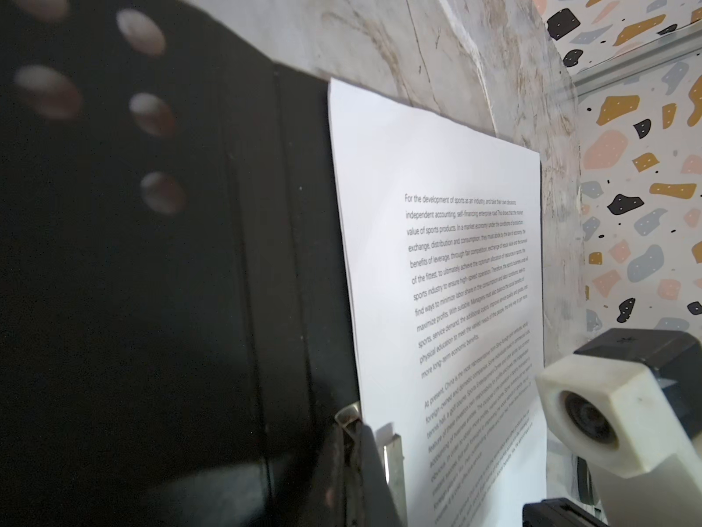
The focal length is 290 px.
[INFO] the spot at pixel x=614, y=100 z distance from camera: 50.2 centimeters
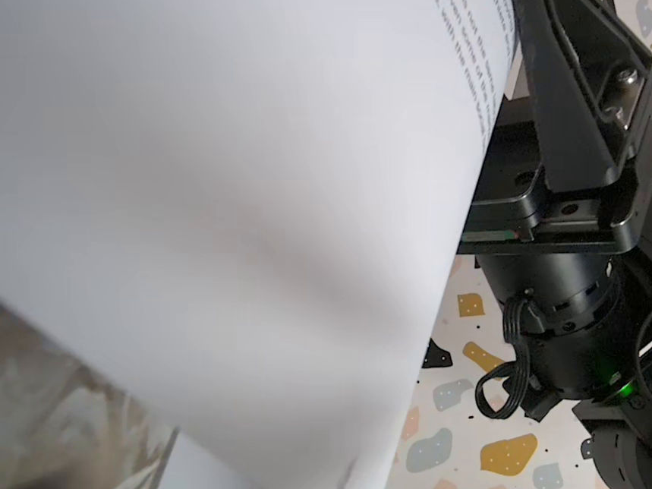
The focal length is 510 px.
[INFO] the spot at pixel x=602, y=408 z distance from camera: 23.0 centimeters
